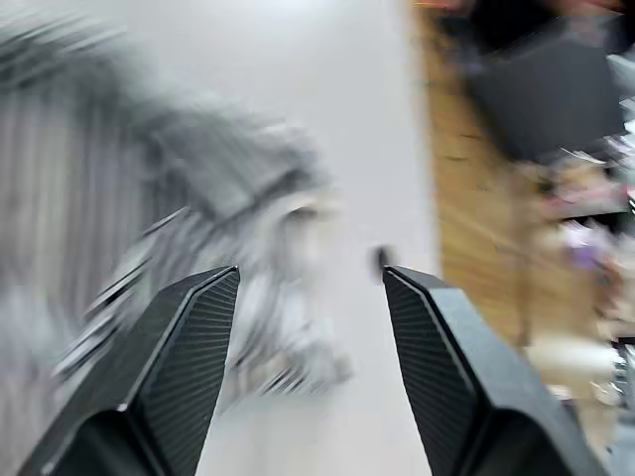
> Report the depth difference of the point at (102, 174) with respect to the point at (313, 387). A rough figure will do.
about -8 centimeters
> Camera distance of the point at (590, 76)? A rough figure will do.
about 50 centimeters
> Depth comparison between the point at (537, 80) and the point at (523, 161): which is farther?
the point at (523, 161)
